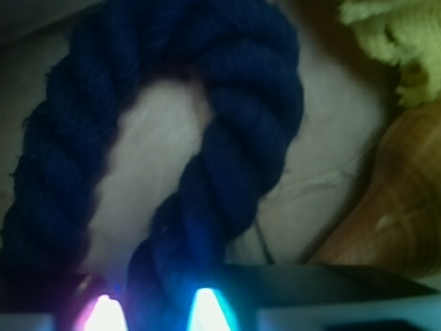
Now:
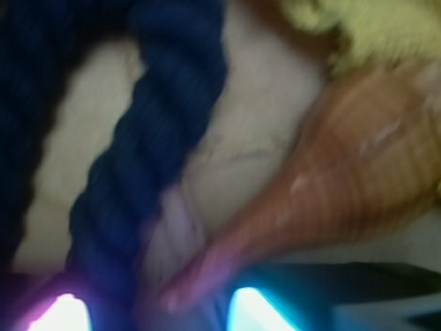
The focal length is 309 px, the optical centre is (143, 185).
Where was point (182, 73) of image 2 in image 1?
moved
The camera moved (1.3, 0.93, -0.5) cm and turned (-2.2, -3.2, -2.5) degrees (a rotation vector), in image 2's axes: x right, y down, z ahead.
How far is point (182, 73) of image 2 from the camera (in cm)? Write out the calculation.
In image 1: it moved, so can't triangulate
Depth by eye ≈ 6.6 cm
